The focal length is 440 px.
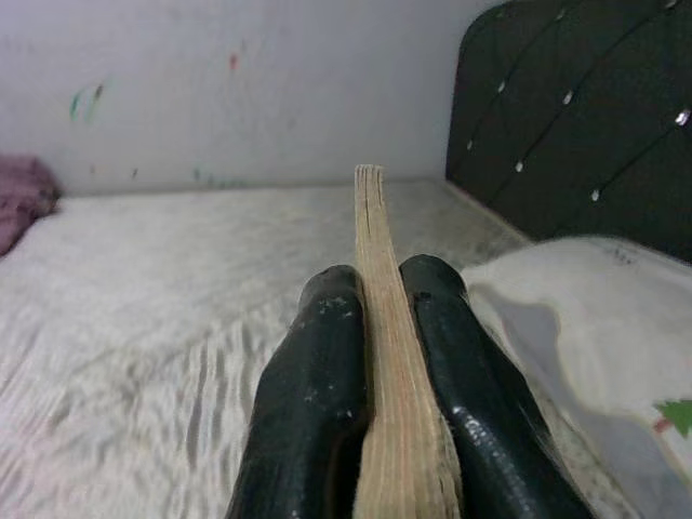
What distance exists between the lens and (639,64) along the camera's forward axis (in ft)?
2.566

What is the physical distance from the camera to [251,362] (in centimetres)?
69.1

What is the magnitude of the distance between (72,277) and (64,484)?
1.732 feet

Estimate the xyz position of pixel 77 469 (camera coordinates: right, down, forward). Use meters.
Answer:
(-0.323, 0.251, 0.522)

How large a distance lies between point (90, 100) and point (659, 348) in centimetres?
143.2

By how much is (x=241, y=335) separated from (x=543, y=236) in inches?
29.23

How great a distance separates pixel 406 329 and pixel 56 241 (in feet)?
3.995

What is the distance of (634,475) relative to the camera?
46.6cm

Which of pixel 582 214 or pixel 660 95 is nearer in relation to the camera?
pixel 660 95

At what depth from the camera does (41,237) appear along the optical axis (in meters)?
1.081

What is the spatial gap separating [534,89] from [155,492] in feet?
3.565

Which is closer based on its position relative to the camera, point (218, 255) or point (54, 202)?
point (218, 255)

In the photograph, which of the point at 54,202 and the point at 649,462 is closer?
the point at 649,462

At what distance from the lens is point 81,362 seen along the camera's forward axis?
0.685 m

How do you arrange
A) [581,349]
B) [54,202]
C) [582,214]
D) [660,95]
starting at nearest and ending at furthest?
[581,349] → [660,95] → [582,214] → [54,202]

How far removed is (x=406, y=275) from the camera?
3.62 inches

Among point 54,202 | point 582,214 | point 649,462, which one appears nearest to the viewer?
point 649,462

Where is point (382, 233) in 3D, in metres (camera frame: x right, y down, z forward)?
(0.008, -0.007, 0.112)

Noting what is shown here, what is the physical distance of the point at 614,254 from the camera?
68.5cm

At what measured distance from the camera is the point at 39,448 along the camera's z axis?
549 mm

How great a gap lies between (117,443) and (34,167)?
1033 mm

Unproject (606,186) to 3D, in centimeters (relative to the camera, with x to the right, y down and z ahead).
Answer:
(51.2, -14.4, 87.4)

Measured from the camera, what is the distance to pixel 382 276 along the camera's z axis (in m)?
0.093
